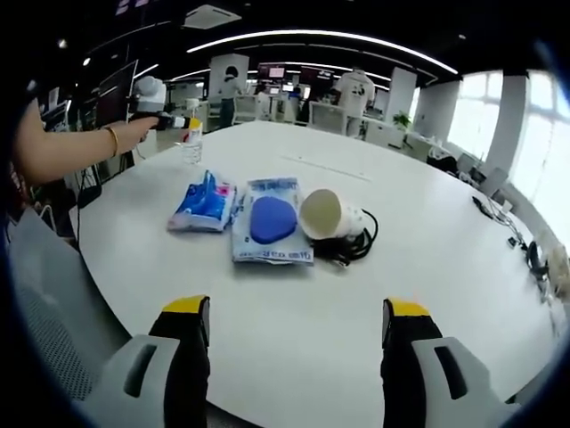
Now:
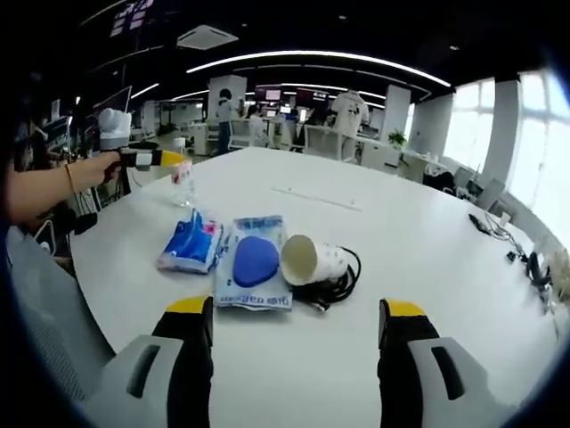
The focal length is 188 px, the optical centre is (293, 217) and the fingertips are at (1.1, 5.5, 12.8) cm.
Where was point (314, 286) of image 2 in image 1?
[335, 241]
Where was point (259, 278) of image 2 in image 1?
[278, 235]
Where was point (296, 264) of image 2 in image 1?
[317, 218]
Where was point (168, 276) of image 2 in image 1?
[180, 237]
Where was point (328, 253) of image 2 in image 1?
[349, 209]
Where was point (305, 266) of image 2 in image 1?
[327, 220]
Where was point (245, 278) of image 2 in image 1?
[263, 235]
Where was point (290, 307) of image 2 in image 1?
[312, 261]
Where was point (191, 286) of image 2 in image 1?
[207, 244]
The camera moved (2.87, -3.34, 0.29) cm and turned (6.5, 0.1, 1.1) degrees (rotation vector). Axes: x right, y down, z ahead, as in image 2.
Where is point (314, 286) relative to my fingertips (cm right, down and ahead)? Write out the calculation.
Same point in image 1: (335, 241)
Lens distortion: too large to triangulate
Depth: about 25.7 cm
Right of the camera: about 3.1 cm
Down from the camera: about 10.0 cm
From the fingertips = (right, down, depth) - fingertips = (3.1, 10.0, 25.7) - (1.1, 5.5, 12.8) = (2.0, 4.5, 12.9) cm
Between the fingers? no
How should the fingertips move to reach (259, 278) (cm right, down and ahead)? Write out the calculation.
Same point in image 1: (278, 235)
Lens distortion: too large to triangulate
Depth: about 26.5 cm
Right of the camera: about -5.0 cm
Down from the camera: about 9.1 cm
From the fingertips = (right, down, depth) - fingertips = (-5.0, 9.1, 26.5) - (1.1, 5.5, 12.8) = (-6.1, 3.6, 13.7) cm
Between the fingers? no
